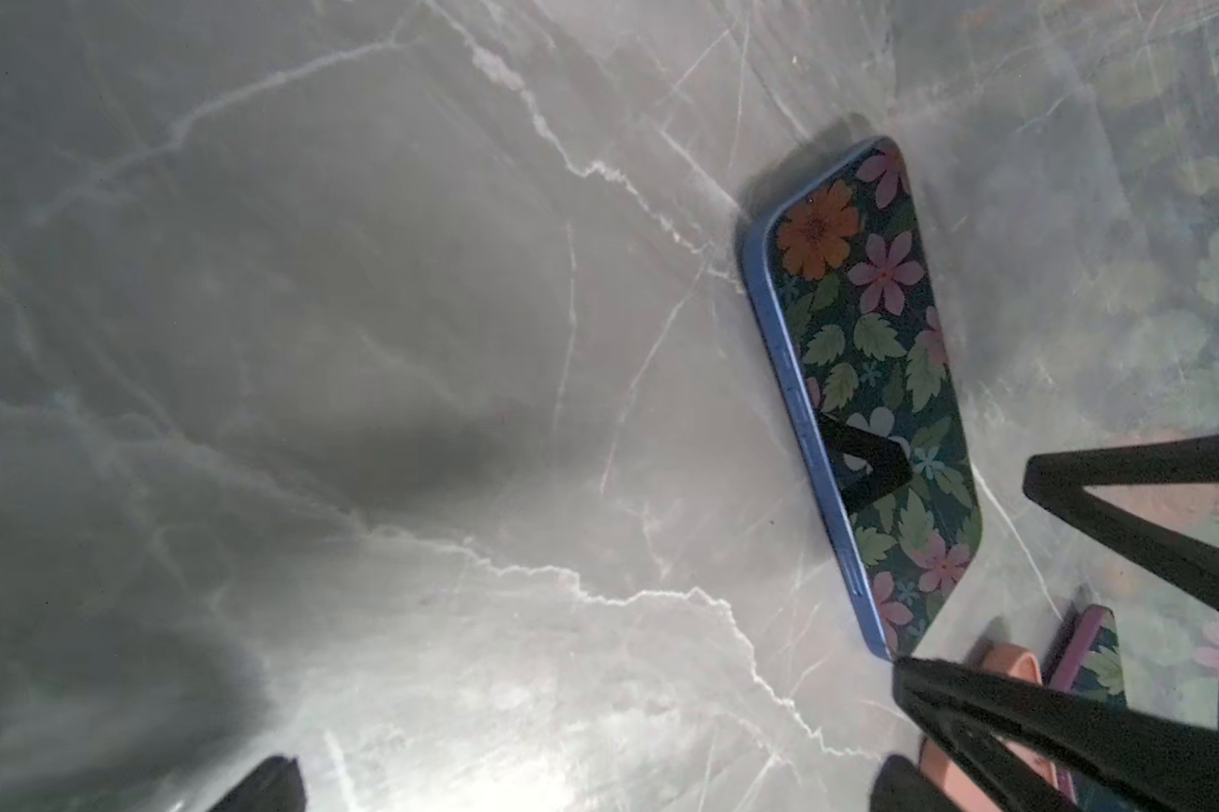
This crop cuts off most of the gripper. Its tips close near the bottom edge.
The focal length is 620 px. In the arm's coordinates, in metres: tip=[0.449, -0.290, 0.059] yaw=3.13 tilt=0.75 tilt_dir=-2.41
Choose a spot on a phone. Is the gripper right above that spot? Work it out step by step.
Phone: at (835, 265)
Spot straight below the gripper: (471, 705)
Error right in the image ≈ 0.101 m
Error up in the image ≈ 0.096 m
Image right, in the arm's axes = (cos(yaw), sin(yaw)) = (cos(3.13), sin(3.13)) = (-1.000, 0.012)
Image up, in the arm's axes = (-sin(yaw), cos(yaw)) = (-0.012, -1.000)
Move = error right × image right + error up × image up = 0.101 × (-1.000, 0.012) + 0.096 × (-0.012, -1.000) = (-0.102, -0.095) m
Goal = tip + move = (0.449, -0.290) + (-0.102, -0.095) = (0.347, -0.385) m
Distance to move = √((-0.102)² + (-0.095)²) = 0.139 m
Lined up (within 0.02 m)? 0.139 ≥ 0.02, so no
